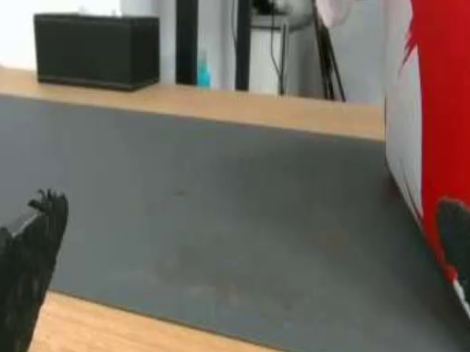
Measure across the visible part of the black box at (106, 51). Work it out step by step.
Real size ≈ 22.8 cm
Endpoints: (36, 49), (159, 54)
Size in the image = √((159 − 36)² + (54 − 49)²) = 123 px
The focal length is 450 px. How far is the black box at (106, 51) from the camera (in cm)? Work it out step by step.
Depth = focal length × real size / size in the image = 450 × 22.8 / 123 = 83.4 cm
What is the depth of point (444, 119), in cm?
23.6
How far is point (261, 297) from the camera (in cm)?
27.6
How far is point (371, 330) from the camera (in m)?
0.253
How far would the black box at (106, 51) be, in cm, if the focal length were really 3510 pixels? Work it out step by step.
Depth = focal length × real size / size in the image = 3510 × 22.8 / 123 = 650.6 cm
